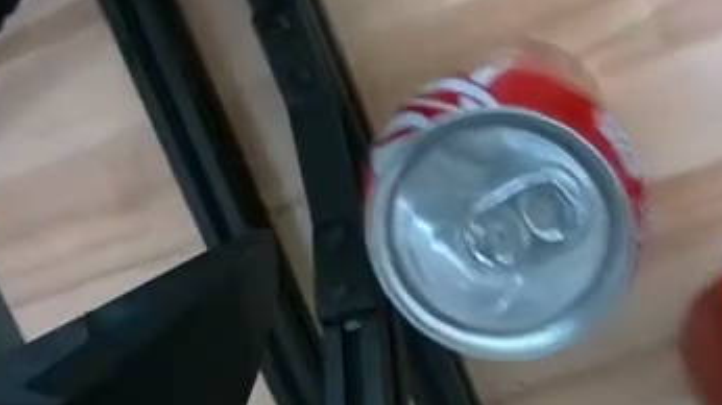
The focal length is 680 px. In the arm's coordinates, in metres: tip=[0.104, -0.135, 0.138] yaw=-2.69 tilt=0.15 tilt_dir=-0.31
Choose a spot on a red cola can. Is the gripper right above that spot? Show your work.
Red cola can: pixel (508, 184)
Going straight down, the gripper lands at: (512, 197)
Error right in the image ≈ -0.001 m
Error up in the image ≈ 0.003 m
Image right, in the arm's axes = (cos(yaw), sin(yaw)) = (cos(-2.69), sin(-2.69)) = (-0.900, -0.436)
Image up, in the arm's axes = (-sin(yaw), cos(yaw)) = (0.436, -0.900)
Move = error right * image right + error up * image up = -0.001 * (-0.900, -0.436) + 0.003 * (0.436, -0.900) = (0.002, -0.002) m
New position = tip + move = (0.104, -0.135) + (0.002, -0.002) = (0.106, -0.137) m
Length of the move = sqrt(0.002^2 + (-0.002)^2) = 0.003 m
Lined up (within 0.02 m)? 0.003 < 0.02, so yes
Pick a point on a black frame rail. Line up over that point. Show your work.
Black frame rail: pixel (341, 374)
Going straight down, the gripper lands at: (512, 197)
Error right in the image ≈ -0.050 m
Error up in the image ≈ -0.070 m
Image right, in the arm's axes = (cos(yaw), sin(yaw)) = (cos(-2.69), sin(-2.69)) = (-0.900, -0.436)
Image up, in the arm's axes = (-sin(yaw), cos(yaw)) = (0.436, -0.900)
Move = error right * image right + error up * image up = -0.050 * (-0.900, -0.436) + (-0.070) * (0.436, -0.900) = (0.014, 0.085) m
New position = tip + move = (0.104, -0.135) + (0.014, 0.085) = (0.118, -0.050) m
Length of the move = sqrt(0.014^2 + 0.085^2) = 0.086 m
Lined up to begin with (within 0.02 m)? 0.086 >= 0.02, so no
